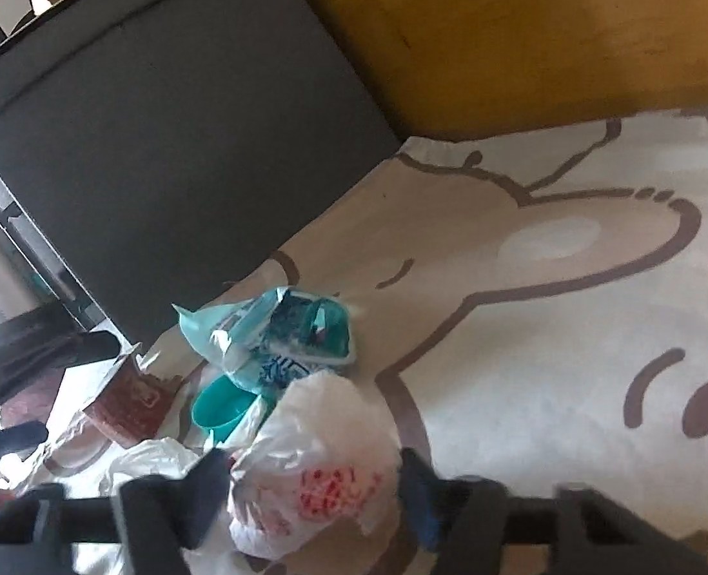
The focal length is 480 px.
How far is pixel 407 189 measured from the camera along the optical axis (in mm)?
455

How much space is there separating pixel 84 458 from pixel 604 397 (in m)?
0.39

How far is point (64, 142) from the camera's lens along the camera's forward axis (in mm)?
358

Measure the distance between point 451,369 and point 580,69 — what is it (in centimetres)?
24.1

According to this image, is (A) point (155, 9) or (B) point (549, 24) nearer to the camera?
(B) point (549, 24)

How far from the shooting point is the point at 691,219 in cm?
18.9

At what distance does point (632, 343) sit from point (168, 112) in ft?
1.32

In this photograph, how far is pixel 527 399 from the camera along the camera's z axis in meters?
0.17

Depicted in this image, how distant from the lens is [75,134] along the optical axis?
1.184 feet

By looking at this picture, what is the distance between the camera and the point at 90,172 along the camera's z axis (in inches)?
14.68

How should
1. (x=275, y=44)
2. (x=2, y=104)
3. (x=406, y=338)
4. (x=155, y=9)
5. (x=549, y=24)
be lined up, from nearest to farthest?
1. (x=406, y=338)
2. (x=549, y=24)
3. (x=2, y=104)
4. (x=155, y=9)
5. (x=275, y=44)

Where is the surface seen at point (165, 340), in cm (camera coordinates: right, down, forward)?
(-17.0, 4.5, 40.9)

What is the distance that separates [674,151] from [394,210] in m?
0.25

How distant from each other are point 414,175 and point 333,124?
0.313 ft

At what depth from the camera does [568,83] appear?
30.9cm

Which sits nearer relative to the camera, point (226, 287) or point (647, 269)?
point (647, 269)

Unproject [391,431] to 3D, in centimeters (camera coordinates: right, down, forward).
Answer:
(1.7, 6.1, 19.8)

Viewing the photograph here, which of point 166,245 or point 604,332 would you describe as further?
point 166,245

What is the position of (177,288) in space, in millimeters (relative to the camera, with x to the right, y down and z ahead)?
(-161, -1, 420)

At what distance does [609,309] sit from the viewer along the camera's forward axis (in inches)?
7.19

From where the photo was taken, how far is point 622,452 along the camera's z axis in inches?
5.04

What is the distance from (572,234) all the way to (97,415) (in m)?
0.33

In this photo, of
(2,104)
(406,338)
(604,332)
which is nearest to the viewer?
(604,332)
